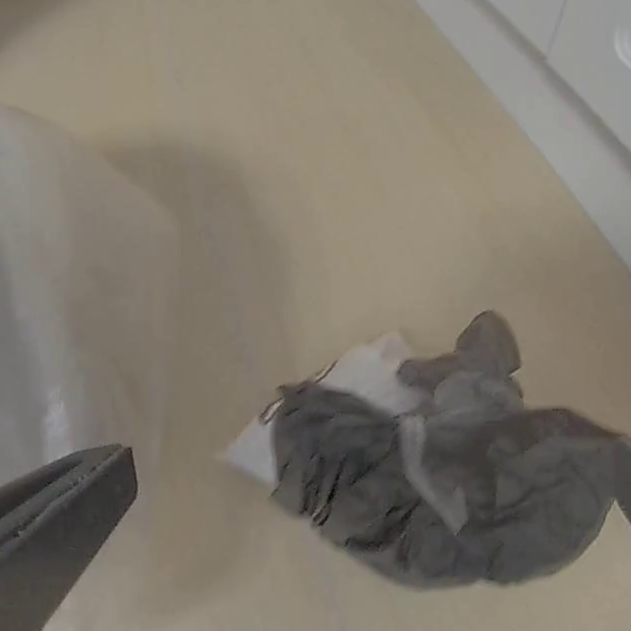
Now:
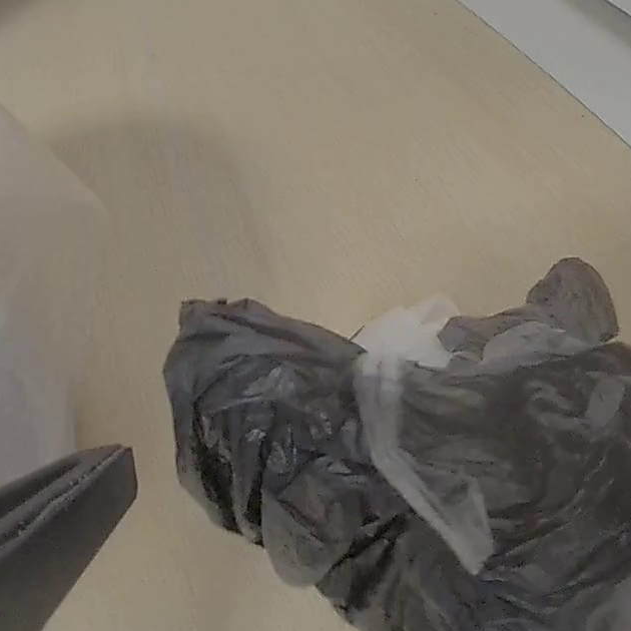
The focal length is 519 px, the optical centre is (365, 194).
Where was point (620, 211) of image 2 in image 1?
[565, 268]
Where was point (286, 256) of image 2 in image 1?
[288, 284]
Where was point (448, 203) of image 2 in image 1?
[422, 249]
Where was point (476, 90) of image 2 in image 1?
[460, 144]
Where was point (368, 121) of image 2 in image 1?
[364, 166]
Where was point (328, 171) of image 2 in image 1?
[326, 211]
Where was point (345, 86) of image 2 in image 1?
[347, 130]
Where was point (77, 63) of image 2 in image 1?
[111, 79]
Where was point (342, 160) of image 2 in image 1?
[339, 202]
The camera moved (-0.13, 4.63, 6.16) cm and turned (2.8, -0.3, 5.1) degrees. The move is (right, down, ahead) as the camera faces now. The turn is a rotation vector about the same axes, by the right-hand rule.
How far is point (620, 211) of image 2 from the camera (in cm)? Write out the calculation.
Match in image 1: (565, 268)
Lens distortion: too large to triangulate
Depth ≈ 28.4 cm
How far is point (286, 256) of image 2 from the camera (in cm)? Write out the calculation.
Match in image 1: (288, 284)
Lens distortion: small
Without the rotation = (288, 284) rotated by (-2.8, 0.3, -5.1) degrees = (300, 317)
Shift in y = 317 − 256 = 61 px
Pixels from centre = 317 − 194 = 123 px
Depth = (focal length × move down − pixels from centre × move ahead) / shift = (519 × 4.63 − 123 × 6.16) / 61 = (2402.97 − 757.68) / 61 = 1645.29 / 61 = 27.0 cm
